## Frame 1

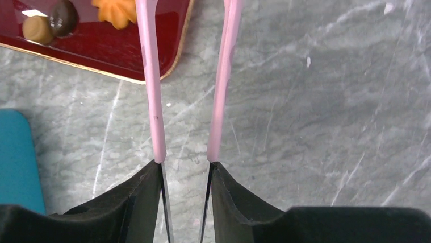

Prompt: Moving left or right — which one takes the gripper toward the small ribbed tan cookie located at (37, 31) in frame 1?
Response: Left.

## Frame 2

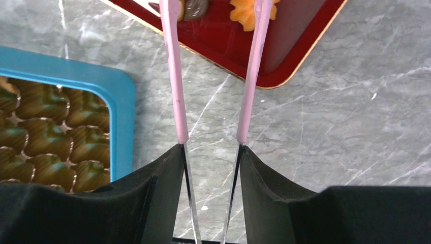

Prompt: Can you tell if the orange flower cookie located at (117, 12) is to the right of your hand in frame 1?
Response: Nope.

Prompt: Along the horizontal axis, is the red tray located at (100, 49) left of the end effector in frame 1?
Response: Yep.

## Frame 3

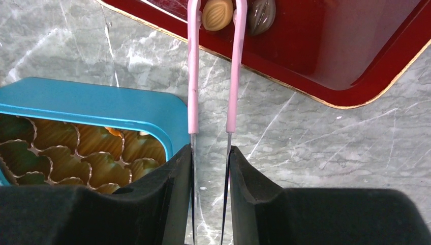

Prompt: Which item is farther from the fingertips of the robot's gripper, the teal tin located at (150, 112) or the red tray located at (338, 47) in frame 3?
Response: The red tray.

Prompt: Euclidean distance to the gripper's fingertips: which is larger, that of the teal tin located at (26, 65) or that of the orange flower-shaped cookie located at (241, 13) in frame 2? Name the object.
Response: The teal tin.

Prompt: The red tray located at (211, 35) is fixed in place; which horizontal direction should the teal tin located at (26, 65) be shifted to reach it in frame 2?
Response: Right.

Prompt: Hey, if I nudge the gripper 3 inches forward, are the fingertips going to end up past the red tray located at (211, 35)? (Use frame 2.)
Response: Nope.

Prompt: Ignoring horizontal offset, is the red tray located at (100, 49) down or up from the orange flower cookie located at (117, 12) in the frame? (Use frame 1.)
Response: Down.

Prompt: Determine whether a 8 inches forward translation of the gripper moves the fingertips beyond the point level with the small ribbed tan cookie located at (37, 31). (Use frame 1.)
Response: Yep.

